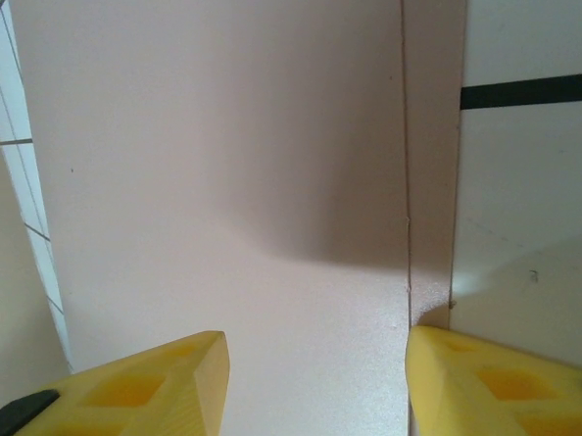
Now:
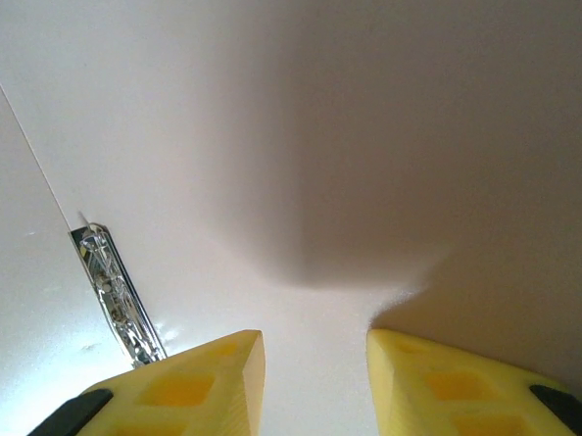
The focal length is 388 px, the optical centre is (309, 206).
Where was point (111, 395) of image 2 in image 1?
on the gripper
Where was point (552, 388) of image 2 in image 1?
on the gripper
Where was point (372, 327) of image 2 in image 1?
moved
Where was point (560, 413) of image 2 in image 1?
on the gripper
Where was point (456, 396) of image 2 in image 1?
on the gripper
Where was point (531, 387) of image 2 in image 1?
on the gripper
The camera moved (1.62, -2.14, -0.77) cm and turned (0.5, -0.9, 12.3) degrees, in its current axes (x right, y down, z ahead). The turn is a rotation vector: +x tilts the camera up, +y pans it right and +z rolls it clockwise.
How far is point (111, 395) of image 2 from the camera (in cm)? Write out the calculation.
Same point in image 1: it moves with the camera, so can't triangulate
Depth by eye: about 6.2 cm
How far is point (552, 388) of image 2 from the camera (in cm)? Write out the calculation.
Same point in image 1: it moves with the camera, so can't triangulate
Depth by eye: about 6.1 cm
